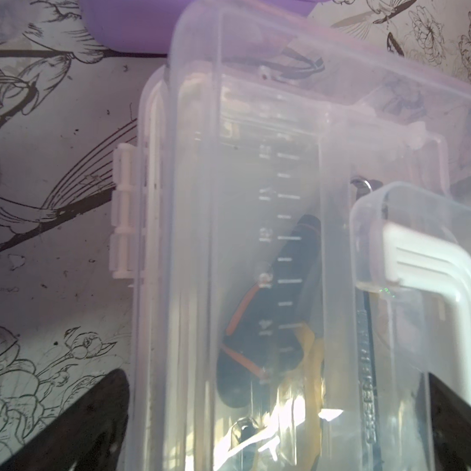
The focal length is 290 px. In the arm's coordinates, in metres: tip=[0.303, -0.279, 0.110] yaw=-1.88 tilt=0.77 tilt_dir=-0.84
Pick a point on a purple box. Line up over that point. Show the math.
Purple box: pixel (133, 4)
Spot straight below the gripper: (203, 336)
Error right in the image ≈ -0.054 m
Error up in the image ≈ 0.164 m
Image right, in the arm's axes = (cos(yaw), sin(yaw)) = (cos(-1.88), sin(-1.88)) = (-0.304, -0.953)
Image up, in the arm's axes = (-sin(yaw), cos(yaw)) = (0.953, -0.304)
Move = error right * image right + error up * image up = -0.054 * (-0.304, -0.953) + 0.164 * (0.953, -0.304) = (0.173, 0.002) m
New position = tip + move = (0.303, -0.279) + (0.173, 0.002) = (0.476, -0.277) m
Distance to move = sqrt(0.173^2 + 0.002^2) = 0.173 m
Already lined up (within 0.02 m)? 0.173 >= 0.02, so no
